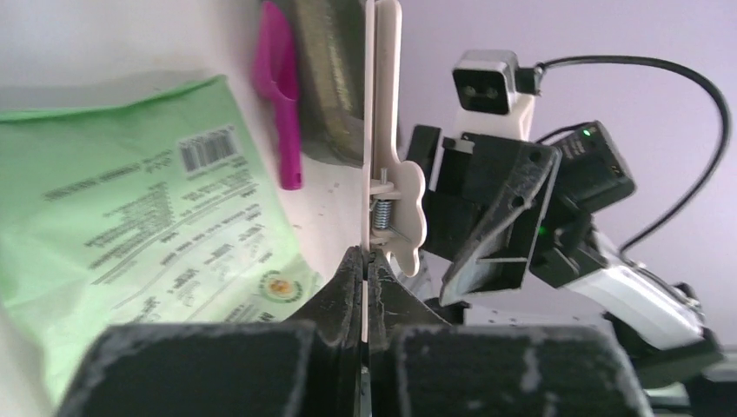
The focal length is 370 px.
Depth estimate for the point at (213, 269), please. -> Approx. 35.4 centimeters
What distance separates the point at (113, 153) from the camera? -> Approx. 25.8 centimeters
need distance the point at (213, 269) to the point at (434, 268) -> Approx. 62.5 centimeters
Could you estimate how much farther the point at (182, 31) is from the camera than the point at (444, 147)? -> Approx. 8.9 centimeters
